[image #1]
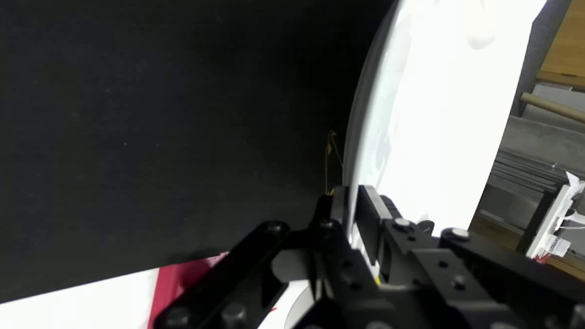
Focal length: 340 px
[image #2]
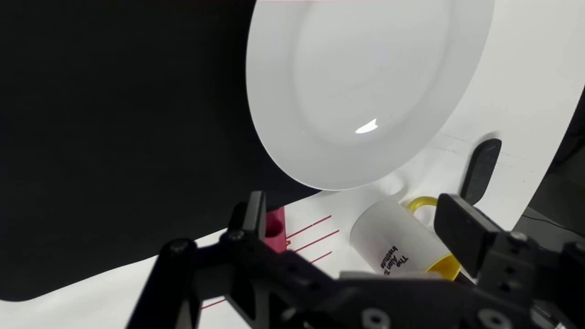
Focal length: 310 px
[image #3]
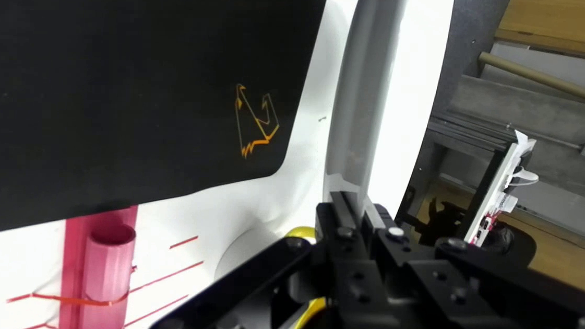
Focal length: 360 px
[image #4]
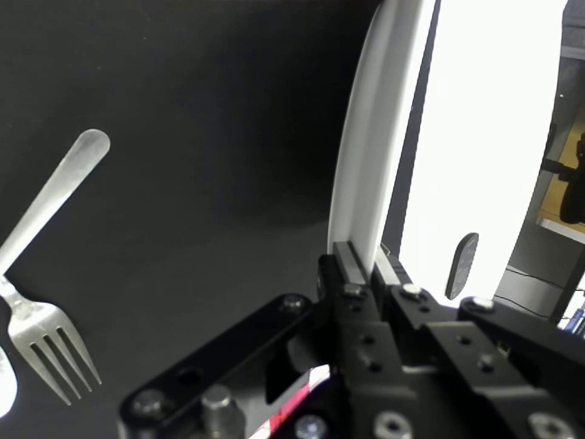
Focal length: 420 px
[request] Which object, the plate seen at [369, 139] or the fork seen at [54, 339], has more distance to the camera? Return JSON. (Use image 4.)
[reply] {"result": "fork"}
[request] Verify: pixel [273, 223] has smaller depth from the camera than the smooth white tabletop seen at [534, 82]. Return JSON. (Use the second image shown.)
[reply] {"result": true}
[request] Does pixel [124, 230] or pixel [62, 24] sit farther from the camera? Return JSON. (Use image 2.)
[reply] {"result": "pixel [124, 230]"}
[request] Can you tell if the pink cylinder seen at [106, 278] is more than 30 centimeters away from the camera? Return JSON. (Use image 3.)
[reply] {"result": false}
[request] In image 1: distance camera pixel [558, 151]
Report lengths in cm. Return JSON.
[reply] {"result_cm": 259.5}
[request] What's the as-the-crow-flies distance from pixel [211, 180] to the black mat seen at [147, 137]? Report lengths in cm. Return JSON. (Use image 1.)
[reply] {"result_cm": 4.4}
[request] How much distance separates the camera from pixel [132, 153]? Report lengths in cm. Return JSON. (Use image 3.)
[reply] {"result_cm": 21.4}
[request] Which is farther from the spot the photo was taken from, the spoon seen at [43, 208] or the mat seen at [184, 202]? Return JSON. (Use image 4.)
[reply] {"result": "mat"}
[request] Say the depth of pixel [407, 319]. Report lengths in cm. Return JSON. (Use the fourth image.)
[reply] {"result_cm": 11.8}
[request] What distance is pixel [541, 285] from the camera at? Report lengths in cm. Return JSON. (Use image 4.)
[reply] {"result_cm": 231.9}
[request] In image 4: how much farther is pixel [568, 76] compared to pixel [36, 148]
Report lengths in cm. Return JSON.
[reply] {"result_cm": 252.1}
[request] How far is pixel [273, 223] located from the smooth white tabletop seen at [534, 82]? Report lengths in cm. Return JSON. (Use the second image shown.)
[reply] {"result_cm": 38.8}
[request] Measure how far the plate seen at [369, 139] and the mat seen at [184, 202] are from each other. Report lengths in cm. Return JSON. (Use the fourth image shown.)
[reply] {"result_cm": 11.6}
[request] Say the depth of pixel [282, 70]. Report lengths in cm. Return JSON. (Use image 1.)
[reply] {"result_cm": 18.9}
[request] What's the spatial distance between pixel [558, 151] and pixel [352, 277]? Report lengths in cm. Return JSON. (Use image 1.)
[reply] {"result_cm": 319.5}
